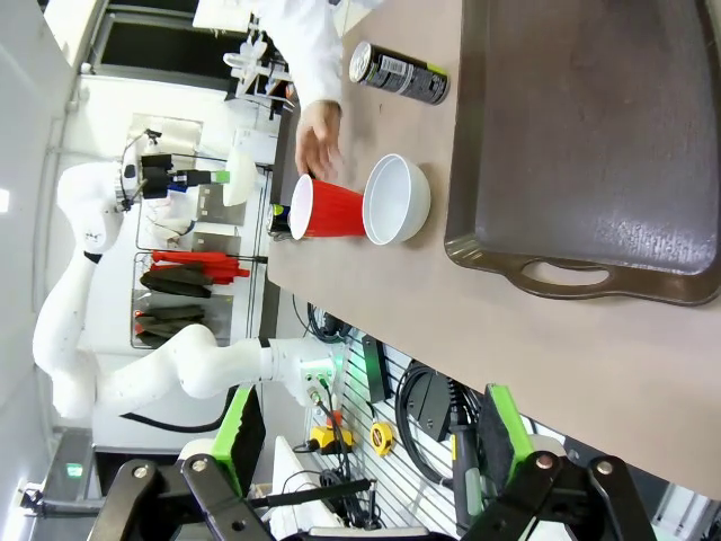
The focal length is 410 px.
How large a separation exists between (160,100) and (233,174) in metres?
3.884

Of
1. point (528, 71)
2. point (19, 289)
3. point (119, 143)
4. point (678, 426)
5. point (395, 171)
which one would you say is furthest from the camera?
point (119, 143)

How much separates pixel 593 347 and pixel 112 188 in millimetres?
781

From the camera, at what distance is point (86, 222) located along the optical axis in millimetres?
650

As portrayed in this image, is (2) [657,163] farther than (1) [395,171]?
No

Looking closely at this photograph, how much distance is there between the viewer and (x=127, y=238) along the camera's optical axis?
12.284ft

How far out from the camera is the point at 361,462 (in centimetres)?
89.0

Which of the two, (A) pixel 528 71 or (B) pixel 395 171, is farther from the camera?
(B) pixel 395 171

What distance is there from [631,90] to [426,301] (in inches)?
12.75

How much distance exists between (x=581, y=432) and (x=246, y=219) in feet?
14.076

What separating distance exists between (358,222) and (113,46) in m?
4.600

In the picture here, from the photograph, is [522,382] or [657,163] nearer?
[657,163]

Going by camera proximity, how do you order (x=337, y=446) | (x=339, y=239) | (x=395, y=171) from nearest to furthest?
1. (x=395, y=171)
2. (x=339, y=239)
3. (x=337, y=446)

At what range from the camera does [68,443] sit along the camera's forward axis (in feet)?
10.859

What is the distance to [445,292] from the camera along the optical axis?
0.453 metres

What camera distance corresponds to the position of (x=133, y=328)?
3838 millimetres

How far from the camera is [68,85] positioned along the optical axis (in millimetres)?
3050

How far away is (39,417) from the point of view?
9.933ft

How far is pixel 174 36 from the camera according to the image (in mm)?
3620

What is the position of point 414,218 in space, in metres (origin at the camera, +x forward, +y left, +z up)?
(0.454, -0.054, 0.069)

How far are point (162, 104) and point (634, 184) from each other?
14.925 feet

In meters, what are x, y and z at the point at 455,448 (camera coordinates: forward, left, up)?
(0.553, -0.131, -0.246)

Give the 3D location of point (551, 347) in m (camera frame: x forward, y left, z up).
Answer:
(0.321, -0.157, -0.058)
